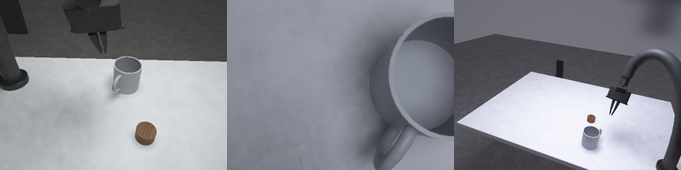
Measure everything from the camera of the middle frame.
Estimate depth: the mug near (x=439, y=83). Measure in cm.
32.4 cm
What's the depth to point (x=237, y=136)? Measure in cm.
31.3 cm
Which is further into the scene, point (x=314, y=76) or point (x=384, y=73)?
point (x=314, y=76)
What's the depth to point (x=270, y=29)? Measure in cm.
32.2 cm
What depth would a depth sensor at the camera report for point (x=410, y=99)? Measure in cm.
32.1 cm
Point (x=296, y=57) — depth? Measure in cm.
32.2 cm
distance from camera to point (x=351, y=121)? Measure in cm.
32.1 cm
